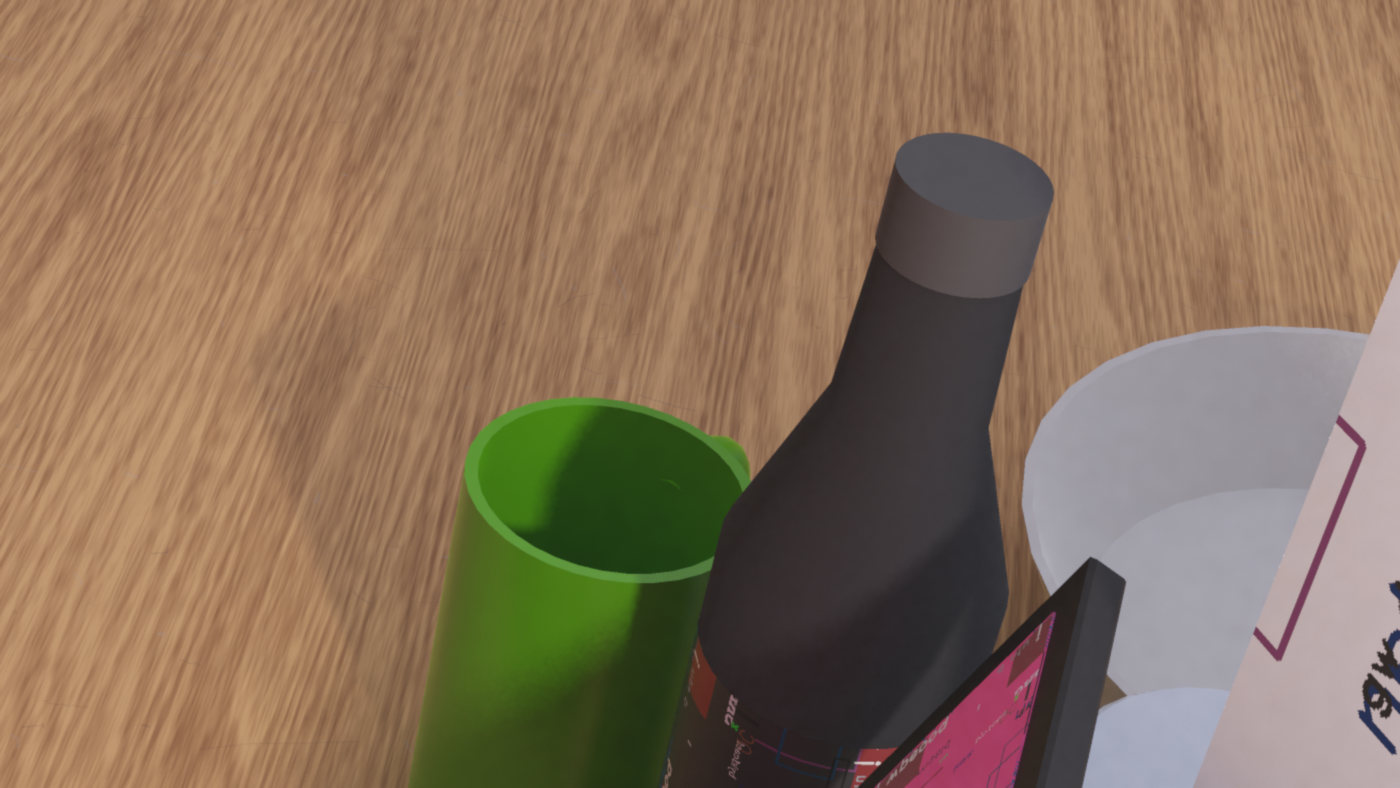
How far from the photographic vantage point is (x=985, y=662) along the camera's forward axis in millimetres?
524

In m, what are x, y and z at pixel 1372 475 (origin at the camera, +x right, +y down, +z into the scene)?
(0.098, 0.012, 0.419)

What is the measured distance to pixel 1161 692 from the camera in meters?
0.630

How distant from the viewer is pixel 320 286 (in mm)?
871

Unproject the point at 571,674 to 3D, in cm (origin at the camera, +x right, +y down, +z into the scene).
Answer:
(-2.9, 6.2, 63.9)

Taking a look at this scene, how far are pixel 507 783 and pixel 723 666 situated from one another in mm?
101

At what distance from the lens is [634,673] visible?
640mm

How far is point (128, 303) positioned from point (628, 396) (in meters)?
0.149

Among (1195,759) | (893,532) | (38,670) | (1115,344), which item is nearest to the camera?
(893,532)

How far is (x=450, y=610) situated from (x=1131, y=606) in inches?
9.30

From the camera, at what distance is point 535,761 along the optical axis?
655 millimetres

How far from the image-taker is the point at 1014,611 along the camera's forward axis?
80.6 cm

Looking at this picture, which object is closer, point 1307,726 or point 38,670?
point 1307,726

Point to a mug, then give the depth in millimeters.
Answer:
[560, 630], 632 millimeters

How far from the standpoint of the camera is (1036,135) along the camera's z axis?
1032 mm

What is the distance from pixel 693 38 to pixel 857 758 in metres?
0.511

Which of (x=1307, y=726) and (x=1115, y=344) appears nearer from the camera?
(x=1307, y=726)

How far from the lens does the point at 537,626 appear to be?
63.4cm
